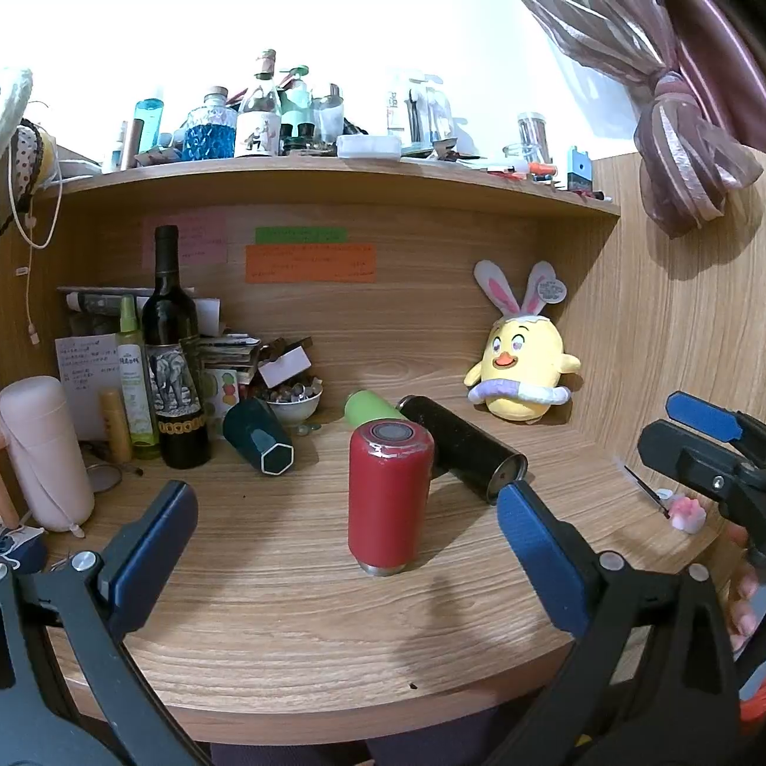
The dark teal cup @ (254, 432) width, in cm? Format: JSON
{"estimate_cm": 6.2}
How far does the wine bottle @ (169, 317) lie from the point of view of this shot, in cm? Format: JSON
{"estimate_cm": 37.0}
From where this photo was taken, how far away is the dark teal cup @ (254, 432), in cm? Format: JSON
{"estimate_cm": 41.4}
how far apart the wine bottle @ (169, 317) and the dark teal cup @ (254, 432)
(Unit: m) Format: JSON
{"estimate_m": 0.166}
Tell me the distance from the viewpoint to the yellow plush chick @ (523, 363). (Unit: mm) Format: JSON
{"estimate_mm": 514}
